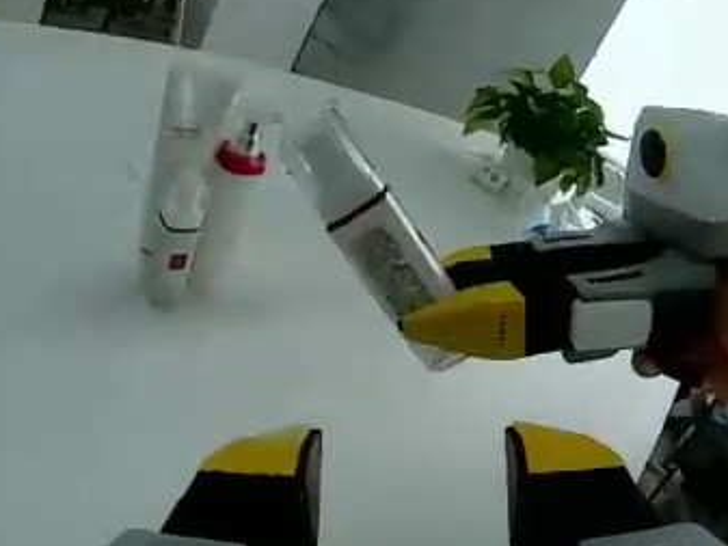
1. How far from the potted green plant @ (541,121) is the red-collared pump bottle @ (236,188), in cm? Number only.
83.5
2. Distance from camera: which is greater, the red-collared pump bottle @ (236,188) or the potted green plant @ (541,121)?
potted green plant
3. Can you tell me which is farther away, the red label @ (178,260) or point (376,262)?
red label @ (178,260)
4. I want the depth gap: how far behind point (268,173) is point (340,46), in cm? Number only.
265.9
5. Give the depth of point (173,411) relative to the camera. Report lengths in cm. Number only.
28.6
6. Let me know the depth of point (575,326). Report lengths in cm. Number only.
15.9
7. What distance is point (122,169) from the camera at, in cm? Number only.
46.8
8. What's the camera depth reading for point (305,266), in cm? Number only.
49.2
